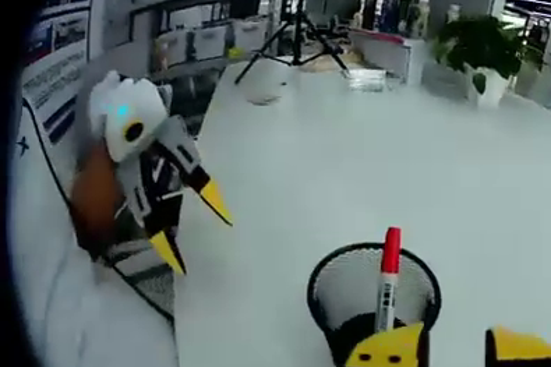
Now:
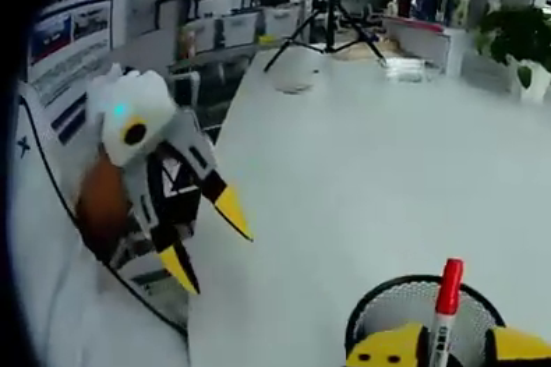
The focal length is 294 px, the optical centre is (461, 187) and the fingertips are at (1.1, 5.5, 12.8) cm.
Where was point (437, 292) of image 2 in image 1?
[381, 257]
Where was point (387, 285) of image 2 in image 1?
[336, 252]
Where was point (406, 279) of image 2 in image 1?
[355, 247]
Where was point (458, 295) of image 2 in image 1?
[401, 259]
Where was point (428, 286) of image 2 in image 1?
[376, 253]
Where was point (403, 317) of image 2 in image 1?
[358, 285]
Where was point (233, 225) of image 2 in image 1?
[216, 211]
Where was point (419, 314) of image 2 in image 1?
[367, 276]
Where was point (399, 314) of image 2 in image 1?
[353, 282]
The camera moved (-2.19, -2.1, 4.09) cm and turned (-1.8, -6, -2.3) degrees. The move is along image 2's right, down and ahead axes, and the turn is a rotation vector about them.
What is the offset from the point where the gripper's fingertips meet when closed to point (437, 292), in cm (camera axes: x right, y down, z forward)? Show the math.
Match in image 1: (381, 257)
Lens distortion: small
With the camera's turn undone = (381, 257) rotated by (1.8, 6, 2.3) degrees = (411, 243)
Shift in y = 243 - 292 = -49 px
Pixels from centre = 243 - 187 = 56 px
Depth = (focal length * move down - pixels from centre * move ahead) / shift = (294 * (-2.1) - 56 * 4.09) / (-49) = (-617.4 - 229.04) / (-49) = -846.44 / (-49) = 17.3 cm
Right of the camera: about -1.5 cm
Down from the camera: about 6.4 cm
From the fingertips = (right, down, depth) - fingertips = (-1.5, 6.4, 17.3) - (1.1, 5.5, 12.8) = (-2.6, 0.9, 4.5) cm
Between the fingers? no
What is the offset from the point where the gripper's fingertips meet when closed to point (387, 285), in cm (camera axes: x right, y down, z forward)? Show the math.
Match in image 1: (336, 252)
Lens distortion: large, but it mostly cancels out here
With the camera's turn undone = (336, 252) rotated by (1.8, 6, 2.3) degrees = (369, 236)
Shift in y = 236 - 285 = -49 px
Pixels from centre = 236 - 187 = 49 px
Depth = (focal length * move down - pixels from centre * move ahead) / shift = (294 * (-2.1) - 49 * 4.09) / (-49) = (-617.4 - 200.41) / (-49) = -817.81 / (-49) = 16.7 cm
Right of the camera: about -4.5 cm
Down from the camera: about 5.9 cm
From the fingertips = (right, down, depth) - fingertips = (-4.5, 5.9, 16.7) - (1.1, 5.5, 12.8) = (-5.6, 0.4, 3.9) cm
Between the fingers? no
